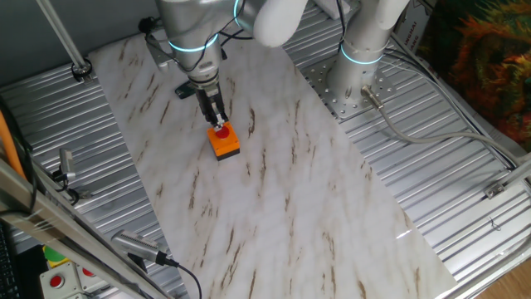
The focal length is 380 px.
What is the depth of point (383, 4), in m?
0.89
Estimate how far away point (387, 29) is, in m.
0.99
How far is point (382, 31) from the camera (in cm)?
98.8
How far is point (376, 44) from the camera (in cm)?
102.8
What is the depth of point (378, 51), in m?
1.06
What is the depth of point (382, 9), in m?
0.90
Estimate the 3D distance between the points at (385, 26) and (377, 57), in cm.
12.5
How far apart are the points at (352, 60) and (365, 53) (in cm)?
4.8
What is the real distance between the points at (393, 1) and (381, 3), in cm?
2.8
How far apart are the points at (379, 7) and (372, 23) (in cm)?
6.4
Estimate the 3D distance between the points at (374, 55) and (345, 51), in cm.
8.2
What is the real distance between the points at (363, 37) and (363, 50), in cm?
4.3
